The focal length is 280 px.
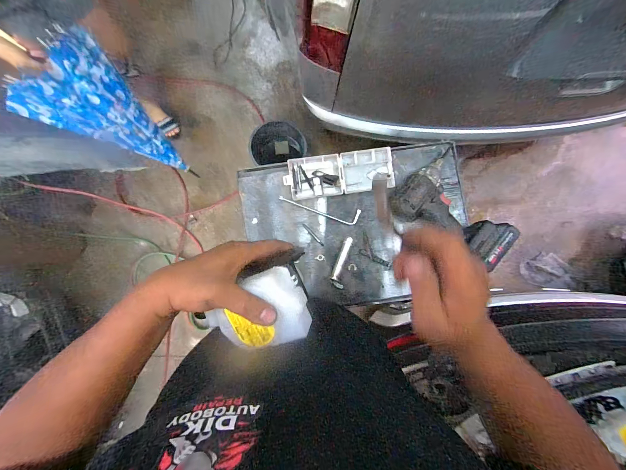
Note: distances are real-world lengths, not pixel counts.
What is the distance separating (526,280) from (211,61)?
2075mm

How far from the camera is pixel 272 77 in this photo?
4.978ft

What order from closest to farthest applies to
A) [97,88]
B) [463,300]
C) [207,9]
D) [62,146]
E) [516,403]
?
[463,300], [516,403], [97,88], [62,146], [207,9]

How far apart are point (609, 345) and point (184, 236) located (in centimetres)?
178.2

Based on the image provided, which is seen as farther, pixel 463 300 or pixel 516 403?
pixel 516 403

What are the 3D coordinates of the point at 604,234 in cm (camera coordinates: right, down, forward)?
(149.4, -0.5, 142.7)

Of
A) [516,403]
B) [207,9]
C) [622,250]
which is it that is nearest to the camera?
[516,403]

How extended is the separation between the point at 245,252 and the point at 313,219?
28.3 cm

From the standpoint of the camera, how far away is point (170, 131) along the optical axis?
1.452 m

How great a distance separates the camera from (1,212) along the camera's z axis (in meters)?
1.116

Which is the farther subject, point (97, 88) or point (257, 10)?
point (257, 10)

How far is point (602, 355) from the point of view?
0.968 m

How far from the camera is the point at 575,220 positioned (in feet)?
4.834

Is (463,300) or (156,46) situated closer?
(463,300)

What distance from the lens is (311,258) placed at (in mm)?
592

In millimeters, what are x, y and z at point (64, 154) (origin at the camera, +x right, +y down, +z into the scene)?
(-975, -316, 1092)

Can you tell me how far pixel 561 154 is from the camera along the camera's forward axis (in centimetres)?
152.5

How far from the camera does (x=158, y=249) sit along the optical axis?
4.734 ft

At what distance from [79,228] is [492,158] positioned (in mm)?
2198

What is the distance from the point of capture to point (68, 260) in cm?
134.6

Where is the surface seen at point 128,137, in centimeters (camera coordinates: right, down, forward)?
(-60.6, -32.1, 91.6)

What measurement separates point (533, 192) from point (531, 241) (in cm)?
30.3

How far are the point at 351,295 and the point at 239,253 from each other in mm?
330
